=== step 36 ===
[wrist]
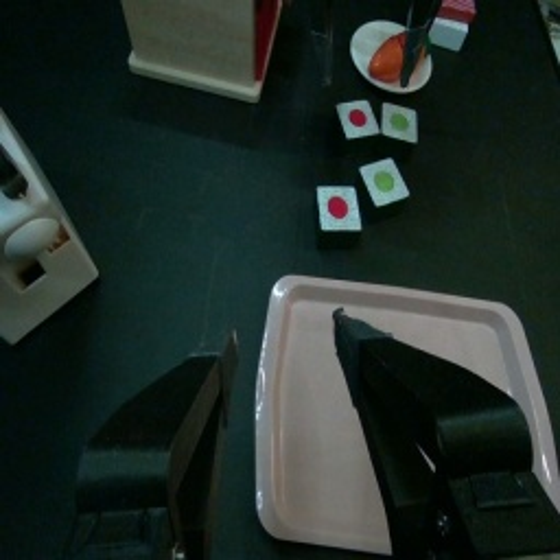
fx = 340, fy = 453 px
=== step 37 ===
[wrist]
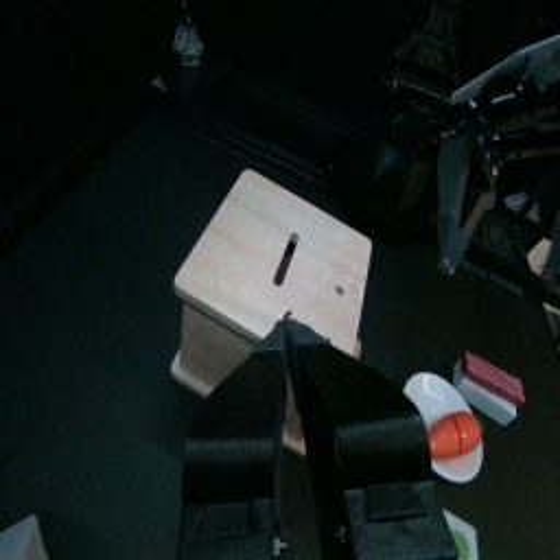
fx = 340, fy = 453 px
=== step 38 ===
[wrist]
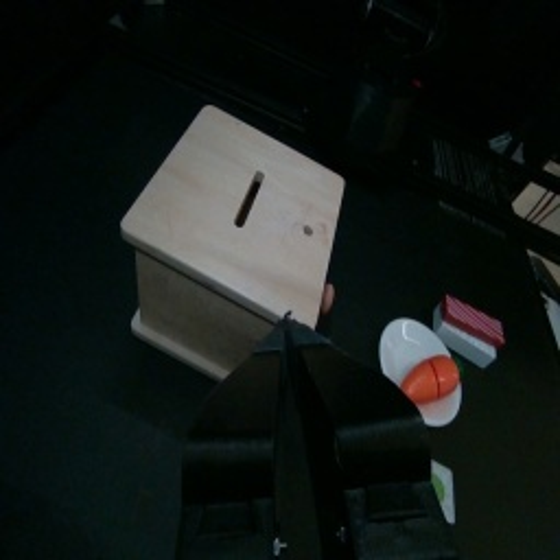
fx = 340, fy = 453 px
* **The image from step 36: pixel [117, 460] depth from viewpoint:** 70 millimeters.
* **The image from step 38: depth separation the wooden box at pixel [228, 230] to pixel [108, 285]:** 72 millimeters.
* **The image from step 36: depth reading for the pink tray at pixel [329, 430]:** 257 millimeters.
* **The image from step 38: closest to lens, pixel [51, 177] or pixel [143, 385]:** Pixel [143, 385].
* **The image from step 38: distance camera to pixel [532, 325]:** 479 millimeters.
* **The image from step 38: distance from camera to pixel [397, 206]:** 522 millimeters.
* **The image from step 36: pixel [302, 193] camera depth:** 331 millimeters.
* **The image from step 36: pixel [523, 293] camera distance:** 309 millimeters.
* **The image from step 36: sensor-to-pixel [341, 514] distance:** 237 millimeters.
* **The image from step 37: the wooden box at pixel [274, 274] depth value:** 294 millimeters.
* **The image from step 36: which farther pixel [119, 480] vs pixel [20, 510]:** Pixel [20, 510].
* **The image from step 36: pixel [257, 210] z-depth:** 320 millimeters.
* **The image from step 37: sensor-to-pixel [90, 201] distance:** 424 millimeters.
